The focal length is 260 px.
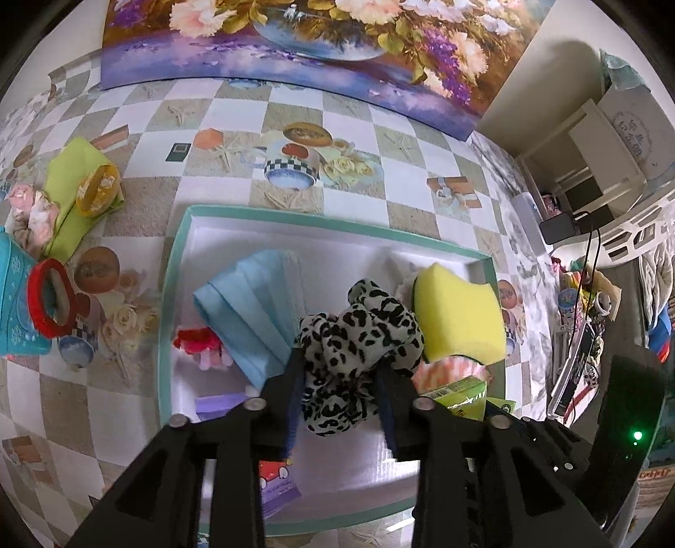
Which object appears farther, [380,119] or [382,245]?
[380,119]

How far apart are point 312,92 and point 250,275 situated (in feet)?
0.903

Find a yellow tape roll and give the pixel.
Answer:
(97, 190)

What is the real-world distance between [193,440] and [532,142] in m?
0.742

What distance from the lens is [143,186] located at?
6.63 inches

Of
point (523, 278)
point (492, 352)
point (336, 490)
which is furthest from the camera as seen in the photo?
point (523, 278)

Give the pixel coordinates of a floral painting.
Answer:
(295,42)

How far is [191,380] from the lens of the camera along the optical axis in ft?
0.492

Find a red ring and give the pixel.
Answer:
[42,304]

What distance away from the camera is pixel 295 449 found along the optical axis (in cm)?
16.0

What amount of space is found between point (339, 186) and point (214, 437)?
22.6cm

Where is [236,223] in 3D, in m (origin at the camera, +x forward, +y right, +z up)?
(0.179, -0.075, 0.049)

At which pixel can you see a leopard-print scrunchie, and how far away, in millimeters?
(359, 354), 106 millimeters

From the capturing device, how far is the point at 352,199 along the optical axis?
0.234 meters

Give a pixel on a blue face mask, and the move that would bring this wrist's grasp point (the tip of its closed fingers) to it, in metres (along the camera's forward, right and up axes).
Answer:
(253, 304), offset (0.008, -0.046, 0.027)

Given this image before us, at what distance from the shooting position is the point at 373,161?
25.8cm

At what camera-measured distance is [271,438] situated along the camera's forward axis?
6.7 centimetres

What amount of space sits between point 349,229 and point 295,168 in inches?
3.35

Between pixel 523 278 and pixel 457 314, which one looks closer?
pixel 457 314

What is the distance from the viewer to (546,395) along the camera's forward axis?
0.918ft

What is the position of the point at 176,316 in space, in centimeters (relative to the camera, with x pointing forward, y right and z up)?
(15.8, -11.4, -1.9)

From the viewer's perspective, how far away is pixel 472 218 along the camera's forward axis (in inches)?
11.67
